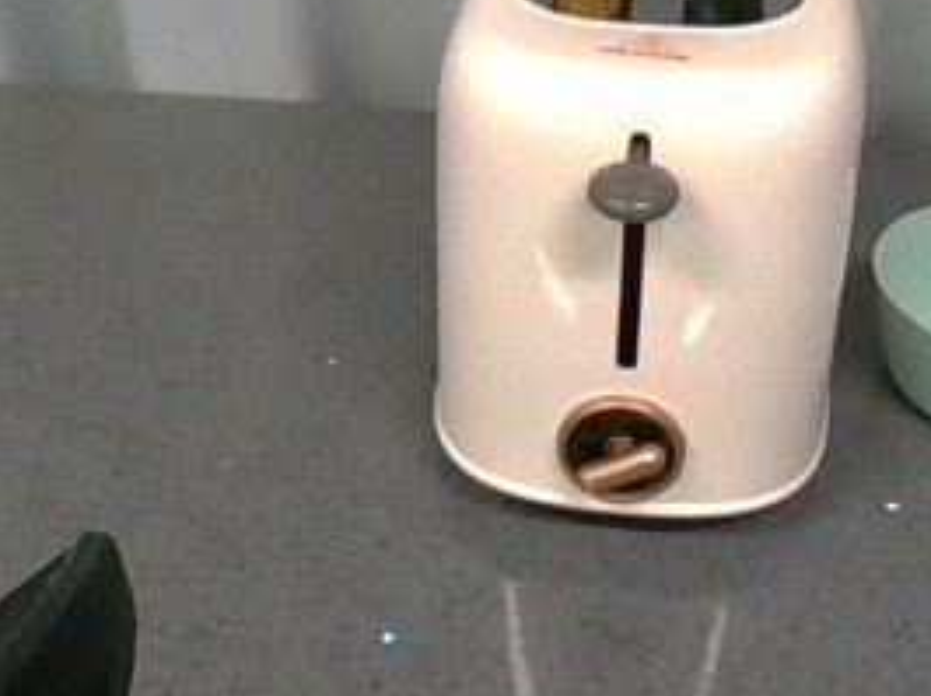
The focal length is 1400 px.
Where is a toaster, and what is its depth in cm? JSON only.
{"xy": [649, 166], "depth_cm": 36.9}
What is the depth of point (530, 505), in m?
0.474
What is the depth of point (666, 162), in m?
0.377
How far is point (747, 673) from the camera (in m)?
0.410
